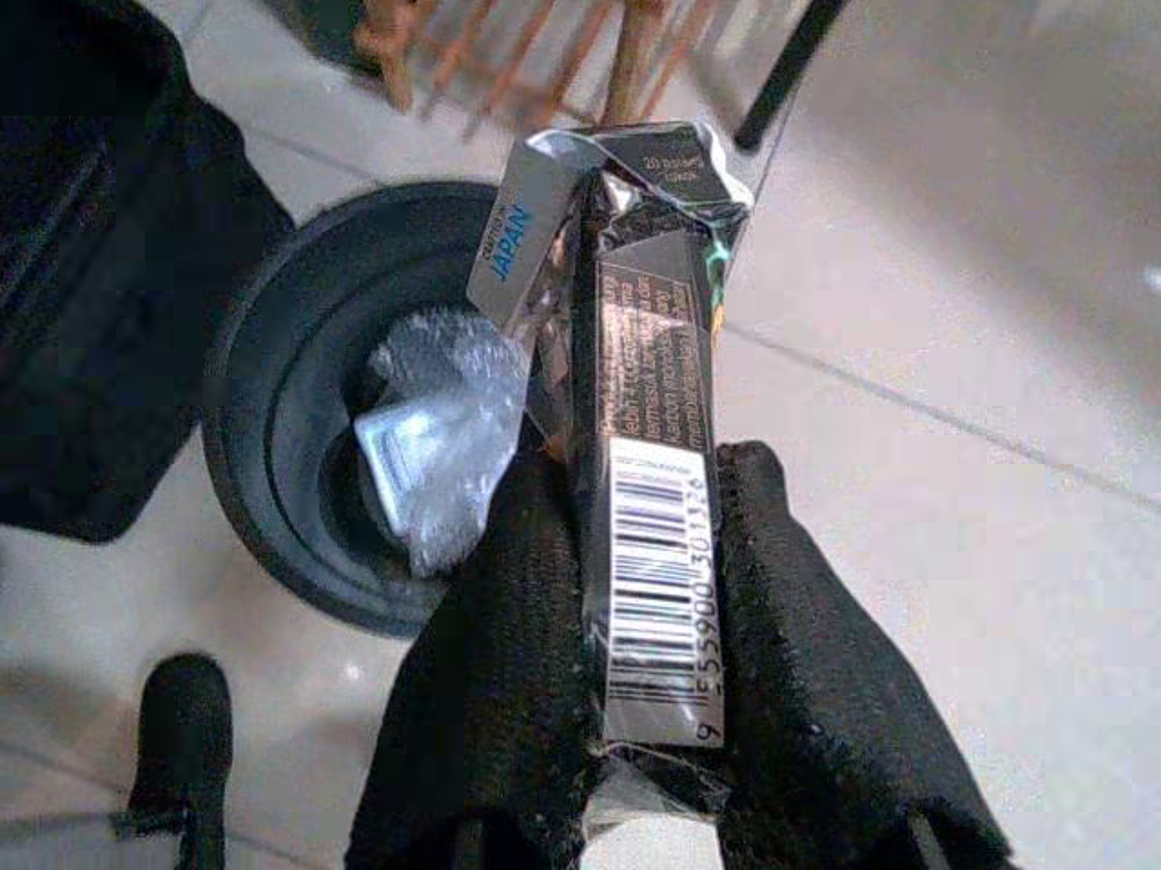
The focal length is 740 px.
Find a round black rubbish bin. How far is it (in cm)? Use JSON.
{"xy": [389, 254], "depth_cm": 43.6}
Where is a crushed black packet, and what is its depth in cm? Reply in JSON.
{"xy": [614, 227], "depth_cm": 9.4}
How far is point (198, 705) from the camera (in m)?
0.555
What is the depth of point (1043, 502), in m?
0.676
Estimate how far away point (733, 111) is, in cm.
69.7
